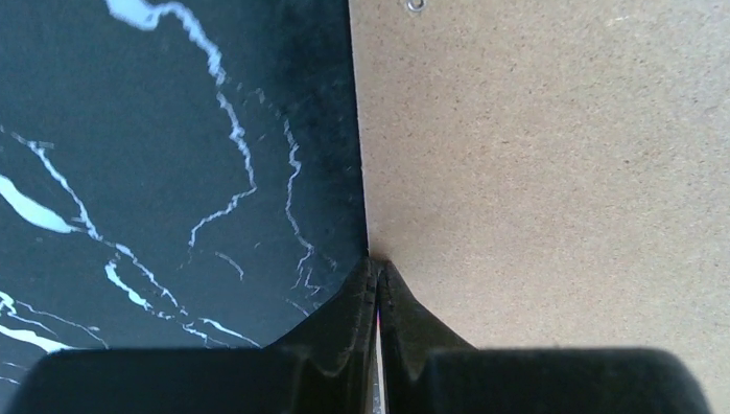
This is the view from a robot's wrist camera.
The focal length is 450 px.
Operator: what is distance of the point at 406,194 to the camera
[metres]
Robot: 0.127
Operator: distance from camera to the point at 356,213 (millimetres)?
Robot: 133
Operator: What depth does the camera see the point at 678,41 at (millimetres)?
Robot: 96
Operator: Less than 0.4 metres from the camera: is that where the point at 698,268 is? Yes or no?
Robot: Yes.
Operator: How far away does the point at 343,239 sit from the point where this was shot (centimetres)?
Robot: 14.0
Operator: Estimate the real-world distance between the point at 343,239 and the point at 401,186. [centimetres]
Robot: 2.8
